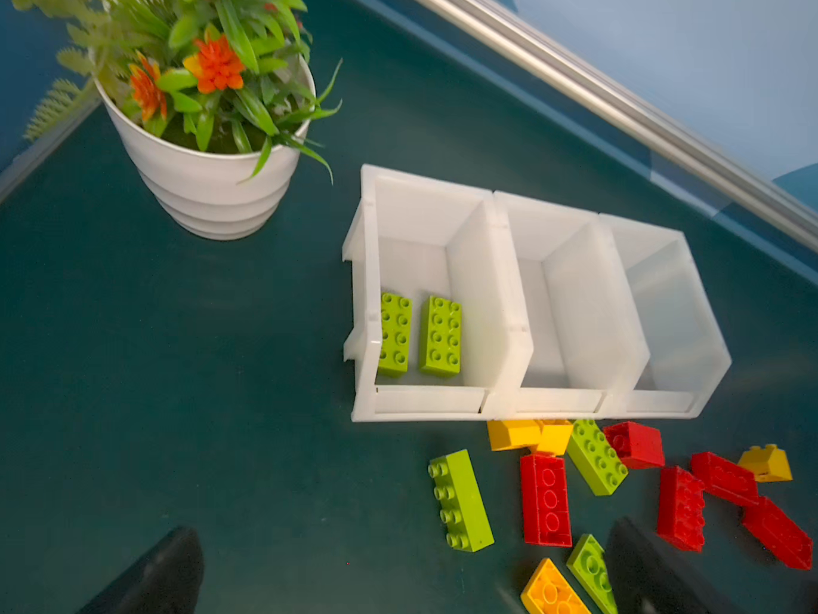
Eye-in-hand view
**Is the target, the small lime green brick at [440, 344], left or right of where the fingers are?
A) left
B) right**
B) right

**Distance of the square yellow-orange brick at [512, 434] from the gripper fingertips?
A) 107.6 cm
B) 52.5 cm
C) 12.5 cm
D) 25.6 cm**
D) 25.6 cm

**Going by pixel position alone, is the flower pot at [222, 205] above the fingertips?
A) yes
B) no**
A) yes

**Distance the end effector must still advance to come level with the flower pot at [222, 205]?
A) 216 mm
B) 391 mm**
A) 216 mm

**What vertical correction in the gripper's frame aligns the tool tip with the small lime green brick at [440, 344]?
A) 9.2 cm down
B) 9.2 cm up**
A) 9.2 cm down

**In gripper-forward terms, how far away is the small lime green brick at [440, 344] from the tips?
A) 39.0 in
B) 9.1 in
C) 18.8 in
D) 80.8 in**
B) 9.1 in

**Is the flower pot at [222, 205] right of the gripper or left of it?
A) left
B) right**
A) left

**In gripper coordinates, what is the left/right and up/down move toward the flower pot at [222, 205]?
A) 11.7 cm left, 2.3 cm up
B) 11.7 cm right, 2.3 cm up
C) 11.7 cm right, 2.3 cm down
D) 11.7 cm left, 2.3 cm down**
A) 11.7 cm left, 2.3 cm up

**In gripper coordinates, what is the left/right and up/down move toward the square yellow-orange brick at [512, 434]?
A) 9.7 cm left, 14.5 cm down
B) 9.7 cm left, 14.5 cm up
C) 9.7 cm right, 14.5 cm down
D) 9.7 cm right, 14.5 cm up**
C) 9.7 cm right, 14.5 cm down

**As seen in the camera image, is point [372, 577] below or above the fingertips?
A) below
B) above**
A) below

